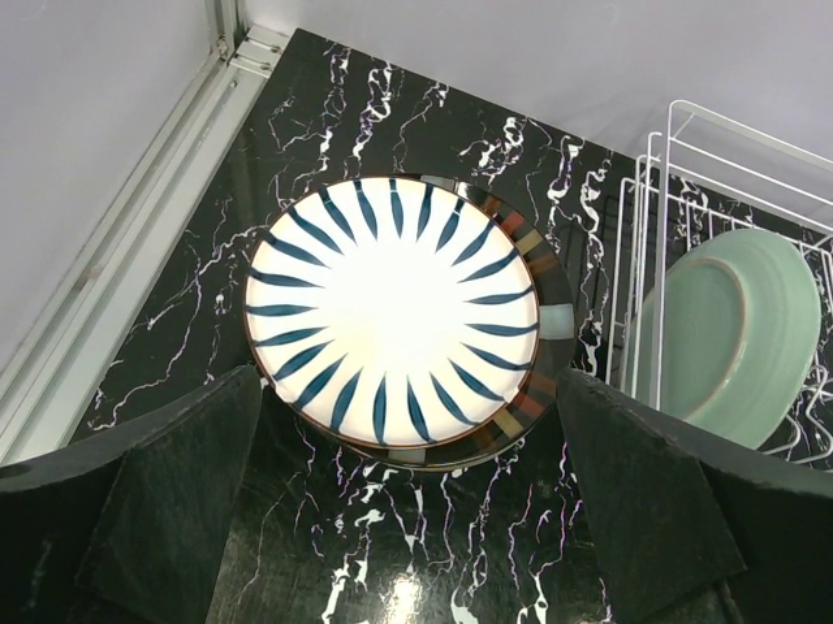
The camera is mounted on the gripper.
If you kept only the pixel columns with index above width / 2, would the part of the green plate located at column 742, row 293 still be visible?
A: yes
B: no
A
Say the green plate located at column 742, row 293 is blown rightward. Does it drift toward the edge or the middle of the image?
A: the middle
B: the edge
B
